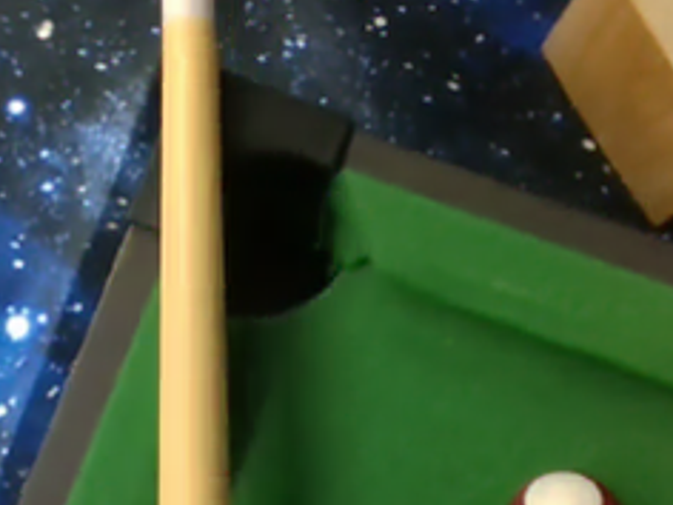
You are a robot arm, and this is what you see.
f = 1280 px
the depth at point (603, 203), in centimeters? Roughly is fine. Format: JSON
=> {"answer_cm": 35}
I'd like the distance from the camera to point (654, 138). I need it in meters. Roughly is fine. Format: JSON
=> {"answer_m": 0.32}
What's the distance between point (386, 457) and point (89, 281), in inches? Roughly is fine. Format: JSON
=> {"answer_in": 4}
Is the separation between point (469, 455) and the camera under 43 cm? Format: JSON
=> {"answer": true}
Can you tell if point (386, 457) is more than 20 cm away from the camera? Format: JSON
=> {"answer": true}
